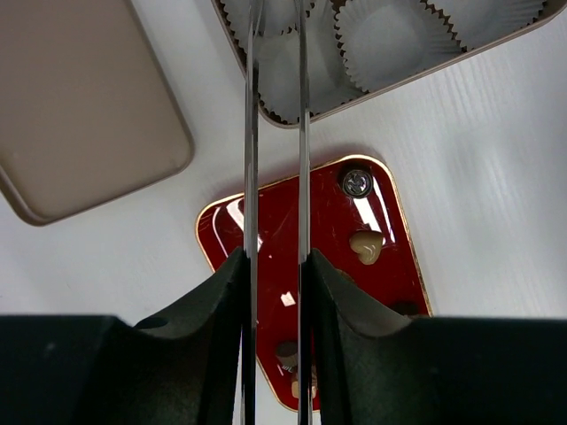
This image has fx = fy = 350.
Operator: Which way, left or right, should a helper shove the tan heart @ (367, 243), as seen by the camera, so the gap between it and the gripper grows?
[a] right [b] left
Robot: [a]
Operator: In a 180-degree rotated copy of this photo, is the gripper to the right of the tan heart?
[a] yes [b] no
Robot: [a]
